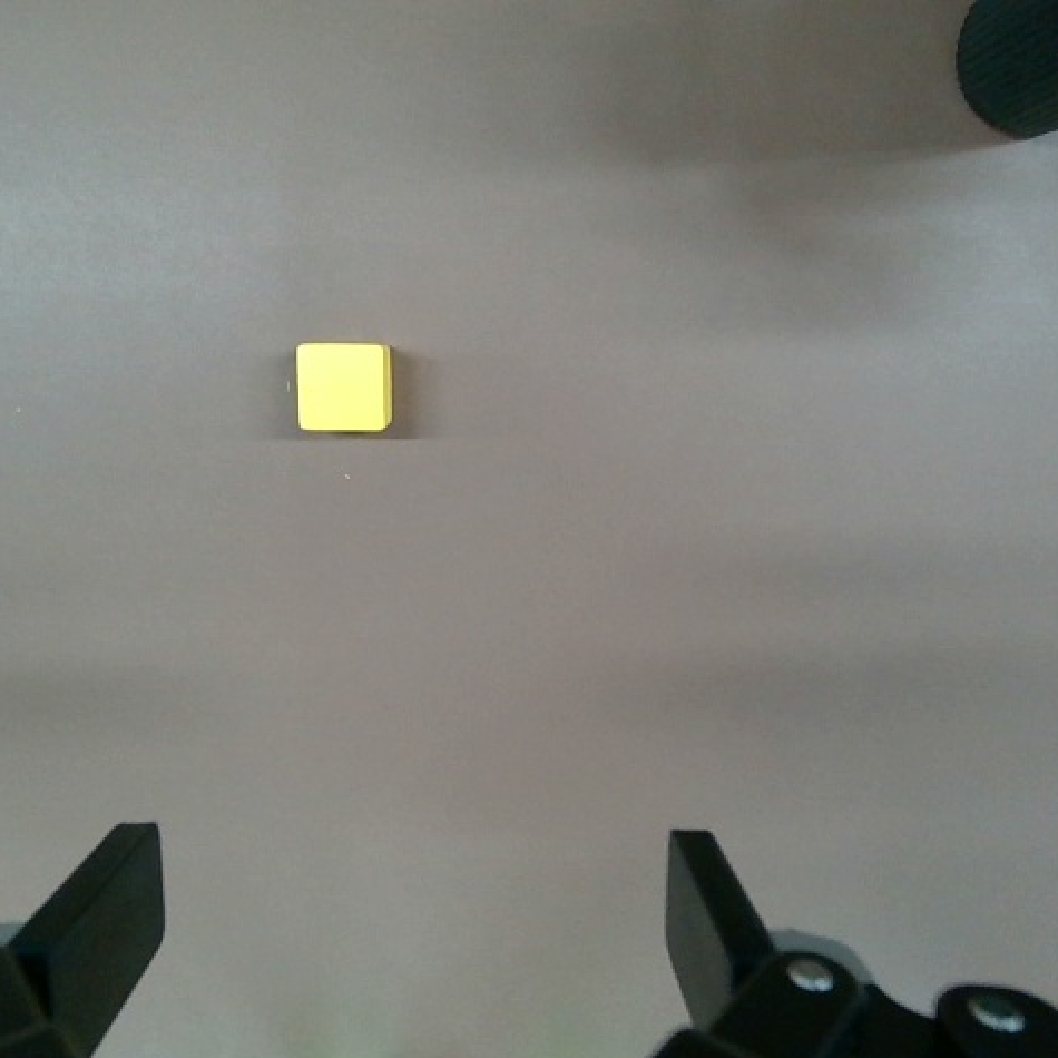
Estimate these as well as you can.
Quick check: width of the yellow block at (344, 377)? Maybe 2.1 in.
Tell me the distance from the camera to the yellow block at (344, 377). Maybe 19.6 in.
